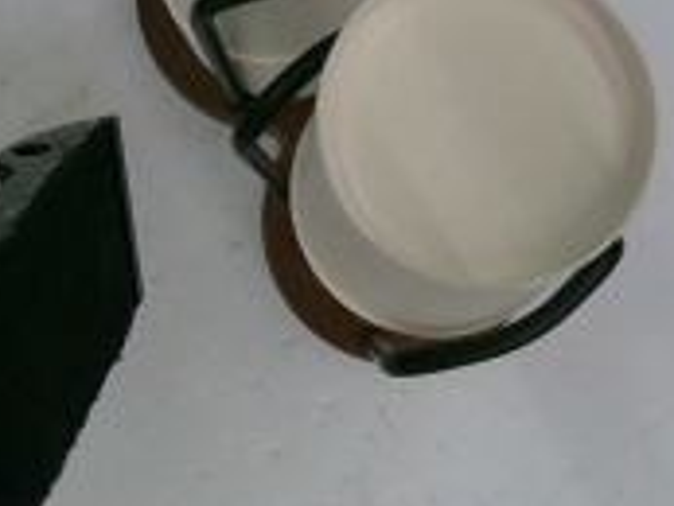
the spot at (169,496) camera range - 326 mm
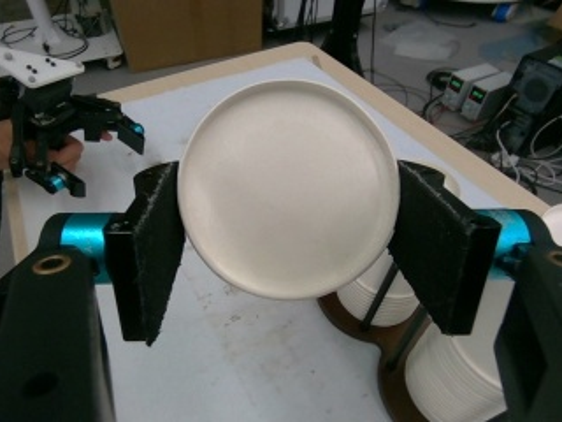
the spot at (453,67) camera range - 2153 mm
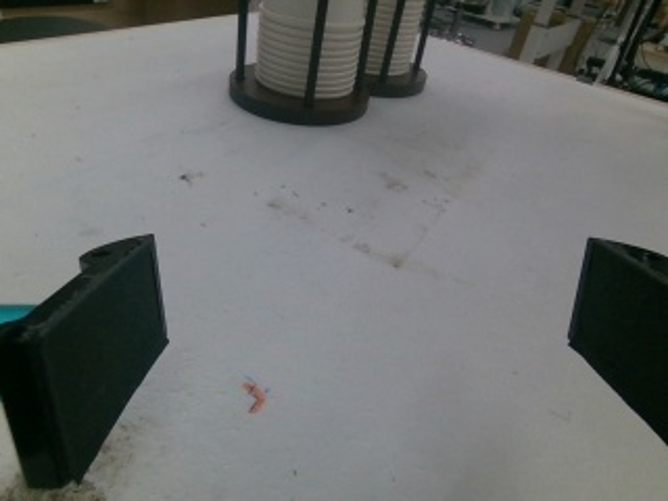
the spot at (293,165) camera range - 269 mm
